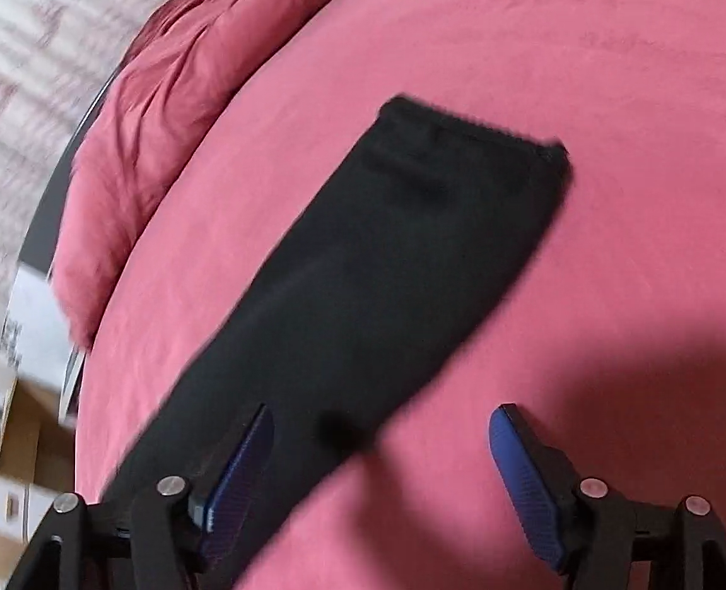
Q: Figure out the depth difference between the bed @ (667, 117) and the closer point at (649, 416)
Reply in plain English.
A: From the camera, the bed @ (667, 117) is more distant than the point at (649, 416) by 1.1in.
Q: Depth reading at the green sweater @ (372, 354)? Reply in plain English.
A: I can't answer that: there isn't a green sweater in the photo.
